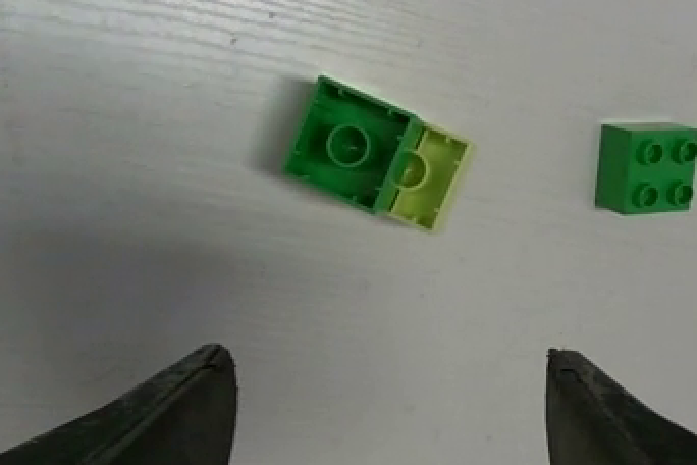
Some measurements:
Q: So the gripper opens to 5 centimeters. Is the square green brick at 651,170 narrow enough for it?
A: yes
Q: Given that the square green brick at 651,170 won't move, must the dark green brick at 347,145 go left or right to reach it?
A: right
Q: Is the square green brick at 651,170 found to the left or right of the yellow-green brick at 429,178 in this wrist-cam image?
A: right
